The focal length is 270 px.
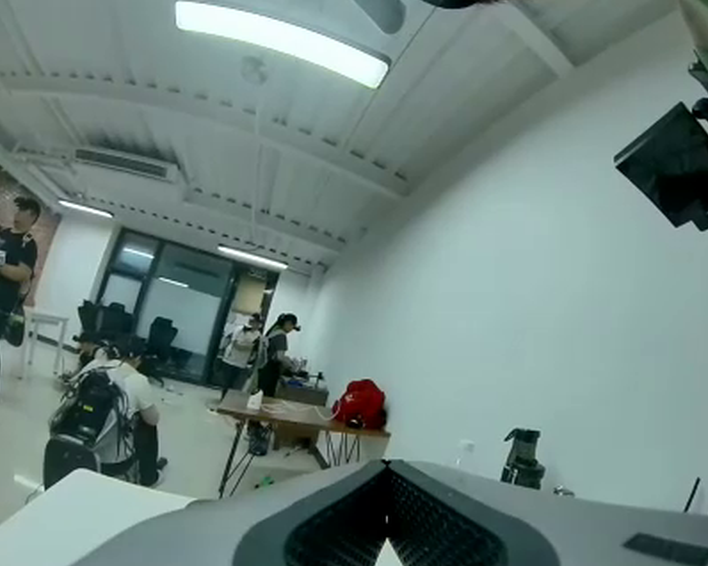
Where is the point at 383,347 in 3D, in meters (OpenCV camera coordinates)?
(0.204, 0.455, 1.837)

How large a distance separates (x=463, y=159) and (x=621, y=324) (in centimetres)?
148.6

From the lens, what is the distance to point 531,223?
99.8 cm

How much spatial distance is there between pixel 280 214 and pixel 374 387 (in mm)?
2377

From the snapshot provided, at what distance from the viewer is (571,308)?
0.718m

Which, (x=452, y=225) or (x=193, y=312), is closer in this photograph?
(x=452, y=225)

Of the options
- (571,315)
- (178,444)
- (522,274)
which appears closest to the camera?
(571,315)

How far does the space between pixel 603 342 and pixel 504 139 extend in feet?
4.073

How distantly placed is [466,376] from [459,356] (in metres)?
0.108

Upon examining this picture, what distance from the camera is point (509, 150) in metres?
1.263

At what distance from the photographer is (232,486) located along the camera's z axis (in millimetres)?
1718

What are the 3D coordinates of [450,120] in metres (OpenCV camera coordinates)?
(0.627, -1.141, 1.692)

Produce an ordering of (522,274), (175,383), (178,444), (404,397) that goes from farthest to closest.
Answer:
1. (175,383)
2. (178,444)
3. (404,397)
4. (522,274)

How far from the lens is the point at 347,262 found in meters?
3.185

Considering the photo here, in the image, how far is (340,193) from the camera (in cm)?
267.4

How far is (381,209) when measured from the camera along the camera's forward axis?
2745mm

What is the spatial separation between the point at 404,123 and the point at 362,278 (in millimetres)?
1387

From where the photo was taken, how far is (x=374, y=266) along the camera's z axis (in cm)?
245.0

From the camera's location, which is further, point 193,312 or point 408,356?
point 193,312

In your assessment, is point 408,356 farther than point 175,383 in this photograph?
No

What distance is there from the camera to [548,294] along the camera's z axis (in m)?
0.821

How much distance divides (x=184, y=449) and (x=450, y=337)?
2.653 m

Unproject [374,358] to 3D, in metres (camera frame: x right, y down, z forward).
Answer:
(0.146, 0.553, 1.909)
